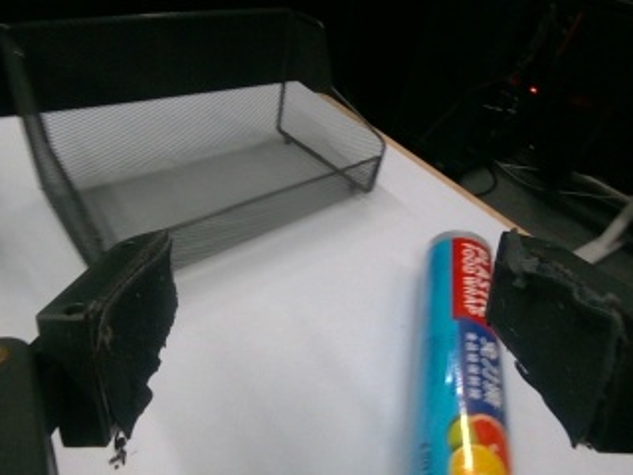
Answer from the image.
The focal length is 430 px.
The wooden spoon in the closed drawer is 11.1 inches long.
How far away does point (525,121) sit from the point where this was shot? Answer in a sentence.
The camera is 200.1 cm from point (525,121).
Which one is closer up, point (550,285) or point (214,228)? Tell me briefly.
point (550,285)
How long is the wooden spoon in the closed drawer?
The wooden spoon is 11.1 inches long.
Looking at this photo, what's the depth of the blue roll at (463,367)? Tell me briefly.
Depth: 27.9 cm.
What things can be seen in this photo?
A dark mesh basket, a blue food wrap package, a white table, black gripper fingers and some cables
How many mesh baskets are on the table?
One
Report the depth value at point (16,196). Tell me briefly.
39.8 cm.
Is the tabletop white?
Yes
